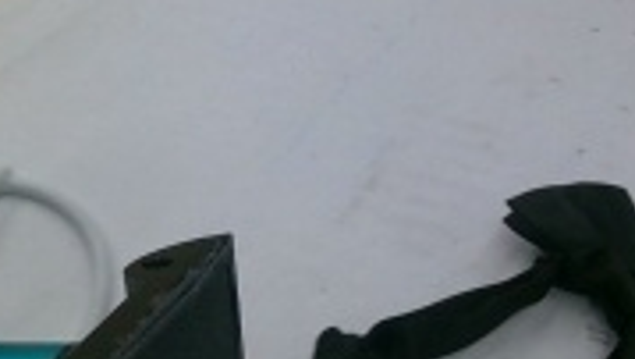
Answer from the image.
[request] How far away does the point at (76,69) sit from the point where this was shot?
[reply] About 36.2cm
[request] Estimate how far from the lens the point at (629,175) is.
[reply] About 26.8cm
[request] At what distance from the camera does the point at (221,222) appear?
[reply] About 28.1cm
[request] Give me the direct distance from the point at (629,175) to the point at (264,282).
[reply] About 13.6cm
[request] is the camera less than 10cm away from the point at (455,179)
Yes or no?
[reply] No
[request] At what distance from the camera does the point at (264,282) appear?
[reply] About 25.9cm
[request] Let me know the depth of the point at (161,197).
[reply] About 29.5cm
